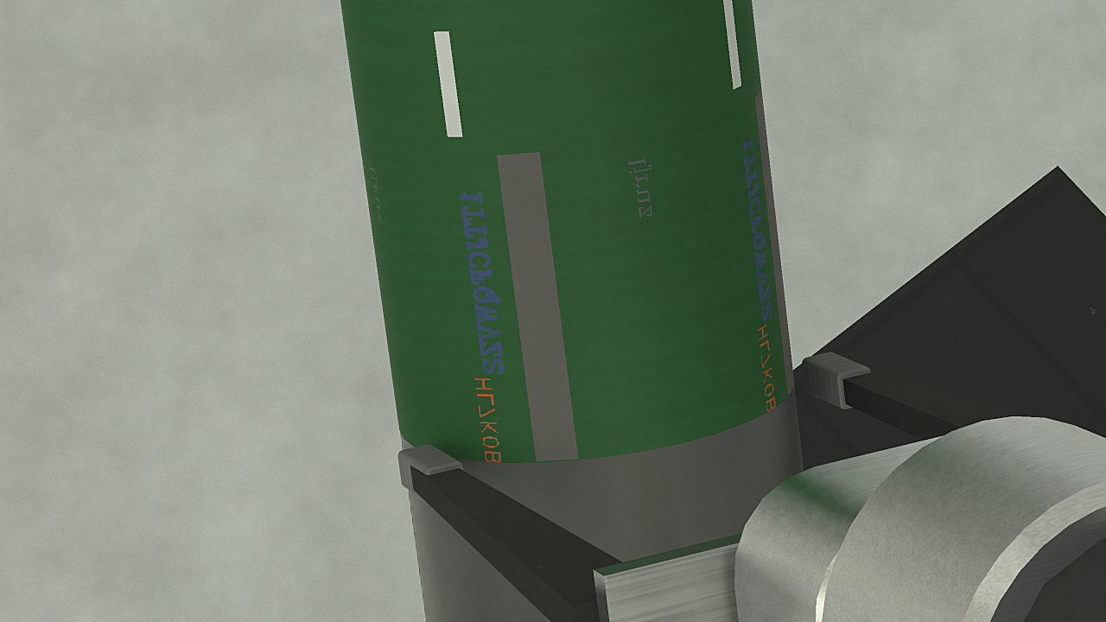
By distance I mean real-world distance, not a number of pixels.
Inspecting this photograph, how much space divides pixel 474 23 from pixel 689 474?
107 mm

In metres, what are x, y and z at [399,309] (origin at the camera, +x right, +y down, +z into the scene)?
(-0.033, 0.000, 0.830)

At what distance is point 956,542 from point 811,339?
3.785 ft

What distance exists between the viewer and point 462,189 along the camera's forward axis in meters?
0.805

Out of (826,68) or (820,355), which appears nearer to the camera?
(820,355)

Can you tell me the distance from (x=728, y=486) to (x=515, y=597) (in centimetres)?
5.1

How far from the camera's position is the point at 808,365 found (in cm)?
85.5

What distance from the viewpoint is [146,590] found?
1750 millimetres

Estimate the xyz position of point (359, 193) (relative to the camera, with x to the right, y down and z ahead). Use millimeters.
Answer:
(-92, -55, 1825)

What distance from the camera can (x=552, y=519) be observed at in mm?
818

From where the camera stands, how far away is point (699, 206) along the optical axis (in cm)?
81.0

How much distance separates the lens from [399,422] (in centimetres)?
85.0

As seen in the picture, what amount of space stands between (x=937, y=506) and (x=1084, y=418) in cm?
36.2

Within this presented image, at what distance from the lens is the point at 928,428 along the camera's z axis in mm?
806

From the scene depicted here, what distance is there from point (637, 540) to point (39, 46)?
1.084 metres

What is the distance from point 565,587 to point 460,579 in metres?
0.118

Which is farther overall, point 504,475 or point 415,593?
point 415,593

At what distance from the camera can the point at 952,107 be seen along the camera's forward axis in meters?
1.841

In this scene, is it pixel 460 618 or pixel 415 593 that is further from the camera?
pixel 415 593

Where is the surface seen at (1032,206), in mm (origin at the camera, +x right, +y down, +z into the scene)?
(128, -28, 1033)

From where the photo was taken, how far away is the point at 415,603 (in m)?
1.748
